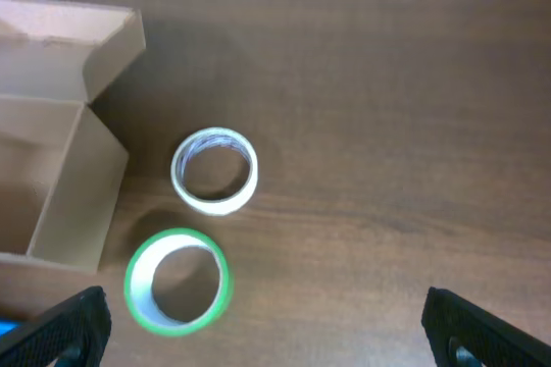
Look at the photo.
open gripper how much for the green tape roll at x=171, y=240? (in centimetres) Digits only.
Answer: 8.8
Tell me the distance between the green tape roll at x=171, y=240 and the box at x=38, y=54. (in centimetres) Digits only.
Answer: 25.1
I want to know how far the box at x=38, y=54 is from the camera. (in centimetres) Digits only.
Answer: 35.2
